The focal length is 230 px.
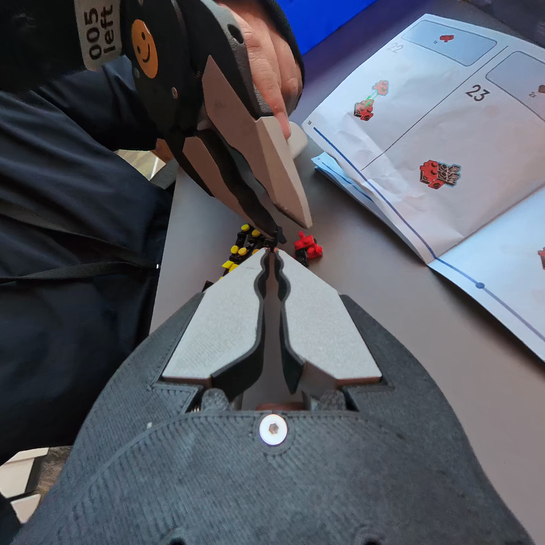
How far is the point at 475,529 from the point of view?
0.04 meters

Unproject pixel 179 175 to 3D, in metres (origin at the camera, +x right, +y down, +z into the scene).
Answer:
(-0.152, -0.158, 0.372)

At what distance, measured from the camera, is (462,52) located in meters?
0.13

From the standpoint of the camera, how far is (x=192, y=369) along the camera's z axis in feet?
0.22

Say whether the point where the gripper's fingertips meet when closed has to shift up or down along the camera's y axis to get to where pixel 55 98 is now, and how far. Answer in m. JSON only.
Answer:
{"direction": "up", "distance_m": 0.189}

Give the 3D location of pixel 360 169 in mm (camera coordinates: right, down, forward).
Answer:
(57, -67, 149)

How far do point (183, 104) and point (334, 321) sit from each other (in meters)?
0.16

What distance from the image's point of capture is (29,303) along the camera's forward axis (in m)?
0.21

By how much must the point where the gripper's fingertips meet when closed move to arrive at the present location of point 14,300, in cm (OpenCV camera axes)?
(-23.4, 3.9, 5.5)

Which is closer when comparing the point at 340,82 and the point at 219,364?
the point at 219,364

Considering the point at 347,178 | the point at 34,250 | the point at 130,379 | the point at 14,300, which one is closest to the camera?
the point at 130,379

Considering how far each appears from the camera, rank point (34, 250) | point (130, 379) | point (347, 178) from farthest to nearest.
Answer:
point (34, 250)
point (347, 178)
point (130, 379)

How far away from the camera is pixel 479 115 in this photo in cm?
12.4

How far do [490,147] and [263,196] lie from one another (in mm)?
172

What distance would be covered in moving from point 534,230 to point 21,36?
9.80 inches

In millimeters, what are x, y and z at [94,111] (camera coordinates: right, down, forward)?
(-231, -209, 297)

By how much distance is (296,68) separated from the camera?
168mm

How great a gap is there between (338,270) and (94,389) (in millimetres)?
278

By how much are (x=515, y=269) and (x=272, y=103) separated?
0.15m

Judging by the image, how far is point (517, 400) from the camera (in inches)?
3.89

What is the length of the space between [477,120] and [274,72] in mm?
116

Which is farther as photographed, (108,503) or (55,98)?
(55,98)

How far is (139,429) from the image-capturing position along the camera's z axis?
53 mm

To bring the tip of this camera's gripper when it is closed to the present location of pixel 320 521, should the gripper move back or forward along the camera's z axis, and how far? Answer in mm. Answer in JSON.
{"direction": "back", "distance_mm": 114}

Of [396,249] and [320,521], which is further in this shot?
[396,249]

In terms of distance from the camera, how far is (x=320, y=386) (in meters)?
0.07

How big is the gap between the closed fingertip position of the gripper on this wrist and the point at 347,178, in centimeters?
8.7
